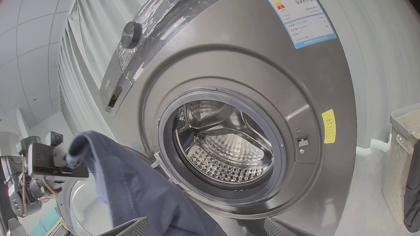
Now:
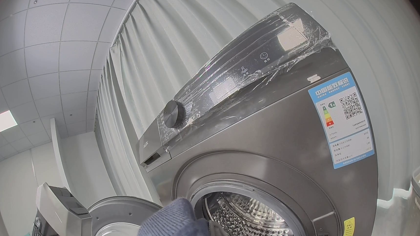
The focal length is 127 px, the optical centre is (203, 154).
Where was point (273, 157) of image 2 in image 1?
[230, 45]
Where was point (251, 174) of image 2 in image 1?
[213, 74]
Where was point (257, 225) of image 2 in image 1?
[235, 165]
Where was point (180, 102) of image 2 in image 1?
[137, 22]
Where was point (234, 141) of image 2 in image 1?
[190, 40]
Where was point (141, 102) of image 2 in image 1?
[105, 61]
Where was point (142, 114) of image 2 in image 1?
hidden
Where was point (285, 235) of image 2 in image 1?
[263, 170]
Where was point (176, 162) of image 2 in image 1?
[138, 87]
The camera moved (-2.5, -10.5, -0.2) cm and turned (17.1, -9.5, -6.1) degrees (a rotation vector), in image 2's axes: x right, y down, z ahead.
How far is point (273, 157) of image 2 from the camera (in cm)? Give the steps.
In image 1: (230, 45)
Lens distortion: too large to triangulate
Depth ≈ 17.5 cm
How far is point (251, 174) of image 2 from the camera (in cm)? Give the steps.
In image 1: (213, 74)
Lens distortion: too large to triangulate
Depth ≈ 21.5 cm
